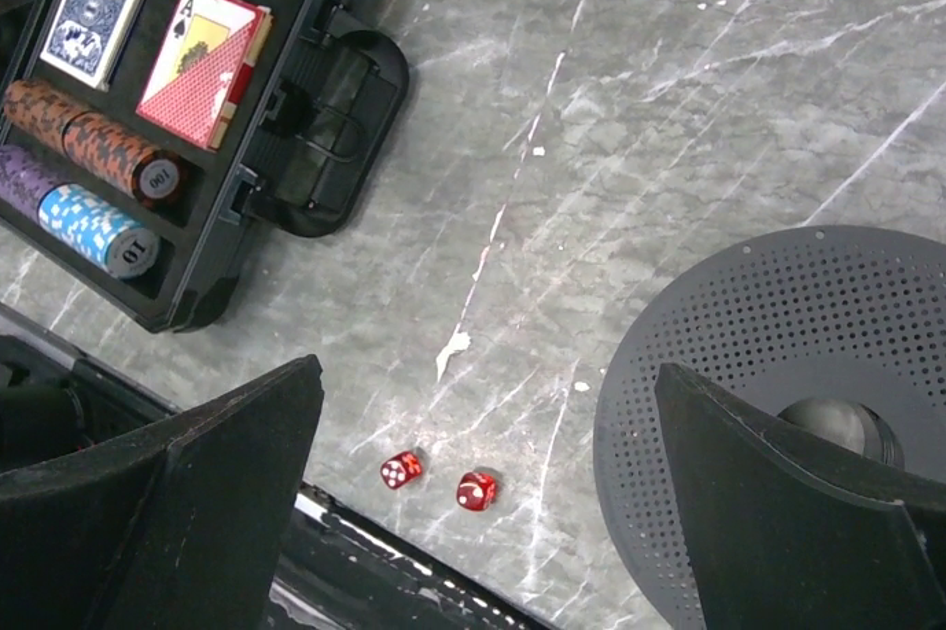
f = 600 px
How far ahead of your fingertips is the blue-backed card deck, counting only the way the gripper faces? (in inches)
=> 12.6 inches
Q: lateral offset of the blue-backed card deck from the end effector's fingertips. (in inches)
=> 10.7 inches to the left
